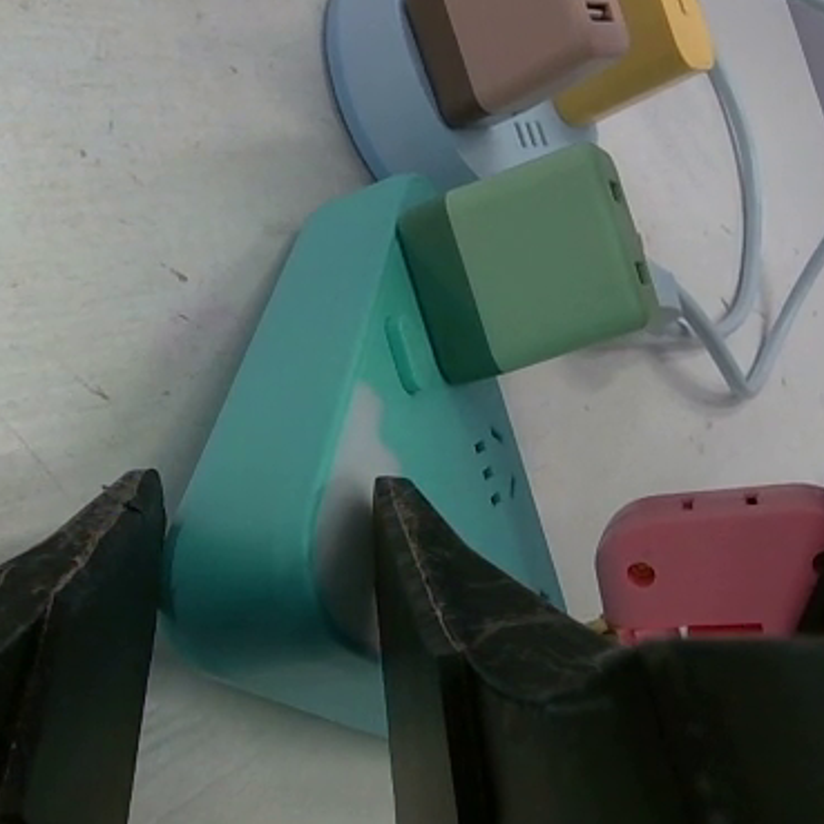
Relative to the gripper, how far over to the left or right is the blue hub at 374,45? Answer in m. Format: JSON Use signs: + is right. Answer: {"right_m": 0.024}
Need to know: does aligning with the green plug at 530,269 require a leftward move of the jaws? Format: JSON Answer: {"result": false}
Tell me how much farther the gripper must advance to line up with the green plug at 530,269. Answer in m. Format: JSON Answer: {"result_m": 0.056}
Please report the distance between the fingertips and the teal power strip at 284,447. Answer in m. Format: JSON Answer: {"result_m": 0.009}
